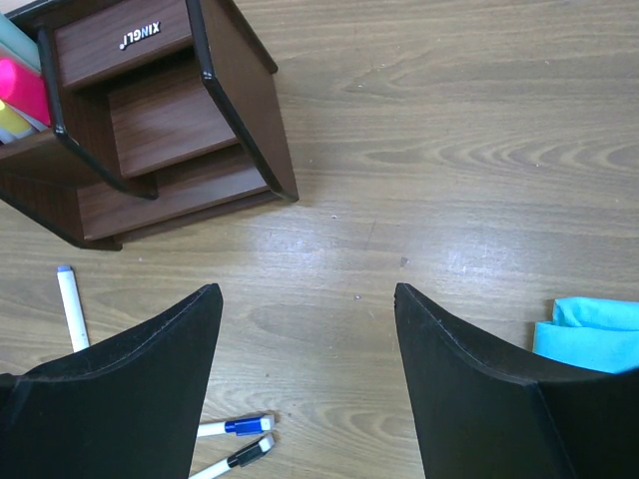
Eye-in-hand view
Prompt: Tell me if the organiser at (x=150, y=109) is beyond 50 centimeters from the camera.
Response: No

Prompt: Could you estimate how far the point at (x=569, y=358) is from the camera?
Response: Approximately 25.1 centimeters

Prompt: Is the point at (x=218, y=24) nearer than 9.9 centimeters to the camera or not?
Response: No

